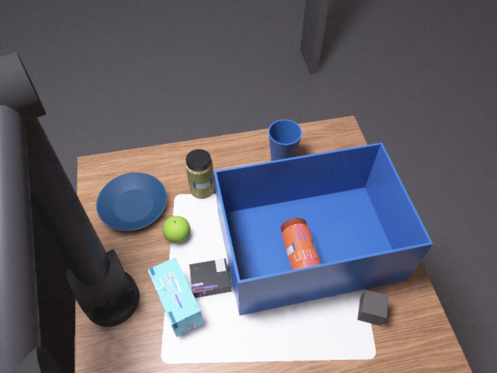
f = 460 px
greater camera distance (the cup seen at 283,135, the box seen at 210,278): The cup
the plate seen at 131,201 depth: 112.9 centimeters
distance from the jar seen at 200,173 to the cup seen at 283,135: 25.6 centimeters
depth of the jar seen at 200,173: 104.9 centimeters
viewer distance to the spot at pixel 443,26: 252.5 centimeters
